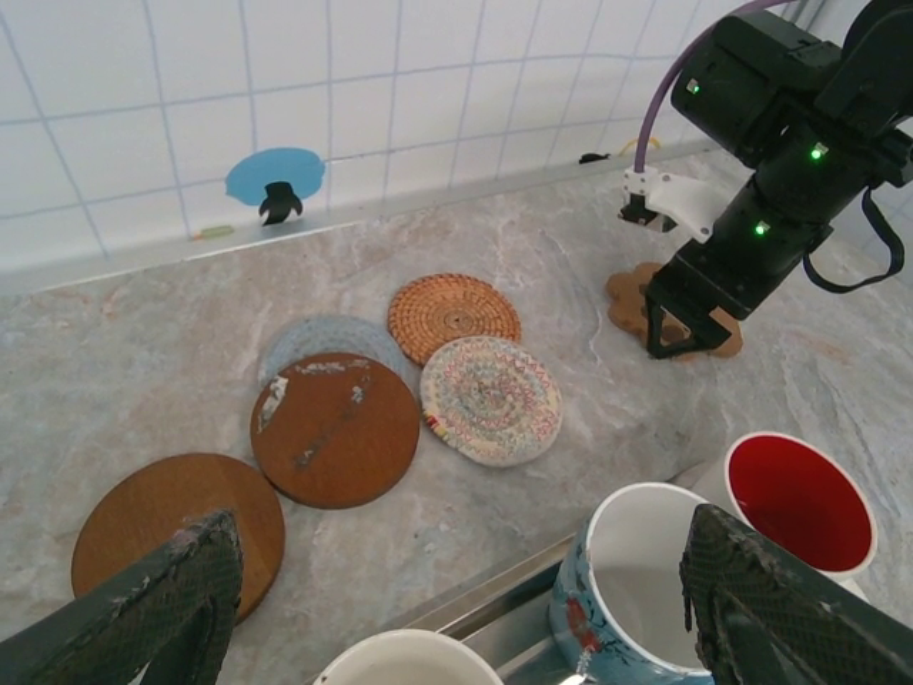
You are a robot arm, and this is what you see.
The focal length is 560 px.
<question>Which horizontal direction in the image must a gripper holding the red-lined cup at column 799, row 500 go to deliver it to the blue patterned cup at column 642, row 571, right or left?</question>
<answer>left</answer>
<question>Which horizontal direction in the image must a gripper holding the red-lined cup at column 799, row 500 go to deliver it to the blue patterned cup at column 642, row 571, right or left?</question>
<answer>left</answer>
